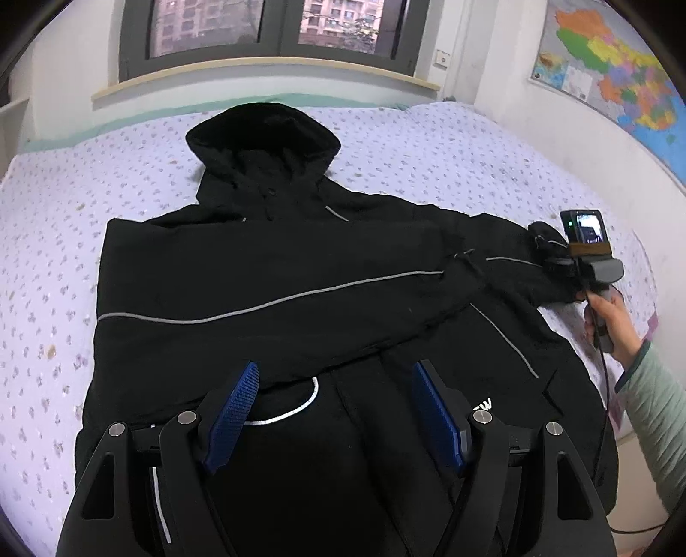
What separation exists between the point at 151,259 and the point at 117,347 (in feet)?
0.353

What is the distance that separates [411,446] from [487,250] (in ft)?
1.022

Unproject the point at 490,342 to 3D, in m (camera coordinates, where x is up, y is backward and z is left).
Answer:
(-0.050, -0.237, -0.154)

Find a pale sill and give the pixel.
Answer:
(266,61)

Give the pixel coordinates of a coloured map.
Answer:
(618, 72)

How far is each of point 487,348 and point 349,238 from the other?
200 millimetres

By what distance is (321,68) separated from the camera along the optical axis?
688 millimetres

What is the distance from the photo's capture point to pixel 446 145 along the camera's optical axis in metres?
0.684

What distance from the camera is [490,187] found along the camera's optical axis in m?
0.563

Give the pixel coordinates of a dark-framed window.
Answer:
[274,34]

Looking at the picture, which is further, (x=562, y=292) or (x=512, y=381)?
(x=562, y=292)

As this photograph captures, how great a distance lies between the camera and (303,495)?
0.125m

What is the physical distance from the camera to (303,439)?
153mm

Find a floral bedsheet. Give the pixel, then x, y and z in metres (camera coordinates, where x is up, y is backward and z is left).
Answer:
[428,145], at (0.444, -0.676, -0.267)

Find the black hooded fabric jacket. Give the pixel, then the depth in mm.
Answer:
[299,279], 256 mm

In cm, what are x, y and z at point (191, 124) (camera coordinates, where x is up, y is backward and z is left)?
(45.9, -53.1, 40.5)

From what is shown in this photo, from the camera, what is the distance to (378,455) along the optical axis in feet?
0.498

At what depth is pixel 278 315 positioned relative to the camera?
222mm

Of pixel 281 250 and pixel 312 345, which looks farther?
pixel 281 250

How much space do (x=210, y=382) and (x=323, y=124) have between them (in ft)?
2.449

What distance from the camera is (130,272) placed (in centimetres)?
20.8

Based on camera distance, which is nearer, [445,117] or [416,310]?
[416,310]
